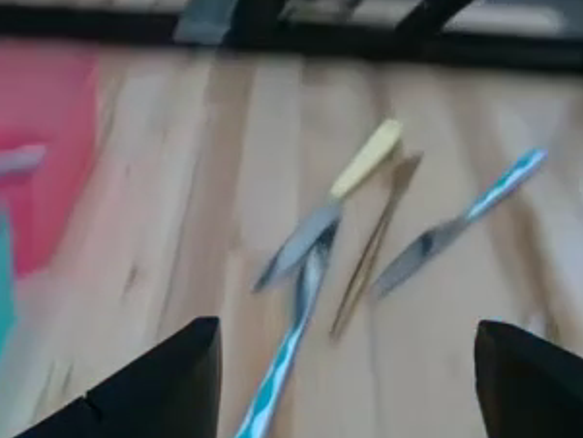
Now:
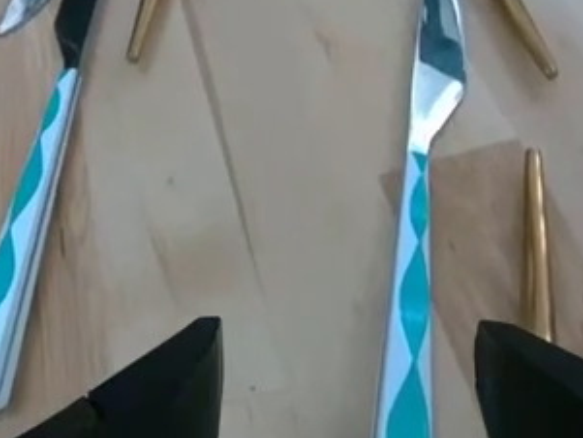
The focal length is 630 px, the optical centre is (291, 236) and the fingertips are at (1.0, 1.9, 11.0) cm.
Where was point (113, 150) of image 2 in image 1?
[312, 393]
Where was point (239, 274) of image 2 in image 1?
out of view
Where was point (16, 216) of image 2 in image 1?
[254, 416]
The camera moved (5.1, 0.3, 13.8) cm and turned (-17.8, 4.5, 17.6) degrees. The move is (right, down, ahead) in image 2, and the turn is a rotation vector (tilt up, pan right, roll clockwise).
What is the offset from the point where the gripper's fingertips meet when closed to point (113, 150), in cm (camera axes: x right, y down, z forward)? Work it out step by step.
Same point in image 1: (312, 393)
Lens distortion: small
Corrected for the turn = (312, 393) rotated by (17.8, -4.5, -17.6) degrees = (279, 191)
Shift in x = 279 - 113 = 166 px
Pixels from centre = 279 - 291 = -12 px
Depth = (focal length × move right - pixels from centre × move ahead) / shift = (630 × 5.1 - (-12) × 13.8) / 166 = (3213 - (-165.6)) / 166 = 3378.6 / 166 = 20.4 cm
Right of the camera = (x - centre x) × depth / focal length = (113 - 291) × 20.4 / 630 = -5.8 cm
Down from the camera = (y - centre y) × depth / focal length = (150 - 236) × 20.4 / 630 = -2.8 cm
Offset = (right, down, depth) - fingertips = (-5.8, -2.8, 20.4) - (1.0, 1.9, 11.0) = (-6.8, -4.7, 9.4) cm
If I closed now, would that point be between the fingertips? no
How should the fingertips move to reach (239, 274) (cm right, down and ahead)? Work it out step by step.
Same point in image 1: out of view, so can't triangulate
Estimated depth ≈ 17.5 cm
Right of the camera = (x - centre x) × depth / focal length = (239 - 291) × 17.5 / 630 = -1.4 cm
Down from the camera = (y - centre y) × depth / focal length = (274 - 236) × 17.5 / 630 = 1.1 cm
Offset = (right, down, depth) - fingertips = (-1.4, 1.1, 17.5) - (1.0, 1.9, 11.0) = (-2.4, -0.8, 6.5) cm
If I closed now, would that point be between the fingertips? no
